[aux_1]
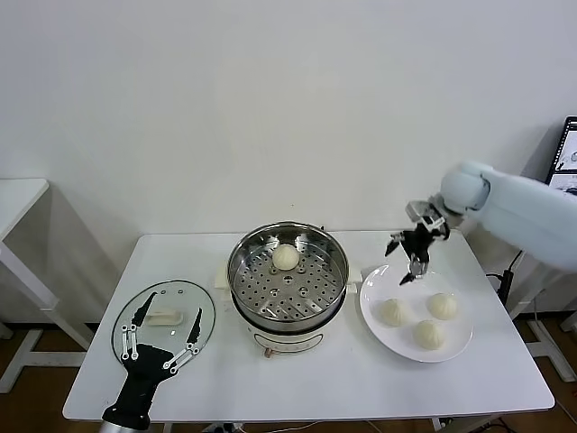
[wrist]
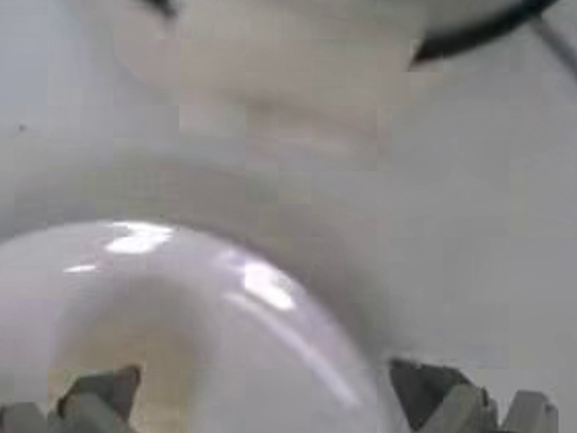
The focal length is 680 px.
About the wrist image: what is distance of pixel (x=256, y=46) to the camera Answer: 226 mm.
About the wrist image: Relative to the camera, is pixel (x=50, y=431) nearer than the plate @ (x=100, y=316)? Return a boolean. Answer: True
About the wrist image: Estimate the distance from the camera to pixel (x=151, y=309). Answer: 382 mm.
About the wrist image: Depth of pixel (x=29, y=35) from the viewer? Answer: 409 mm.
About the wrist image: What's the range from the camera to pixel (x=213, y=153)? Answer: 416 mm.
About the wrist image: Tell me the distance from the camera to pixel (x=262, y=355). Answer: 390 mm.
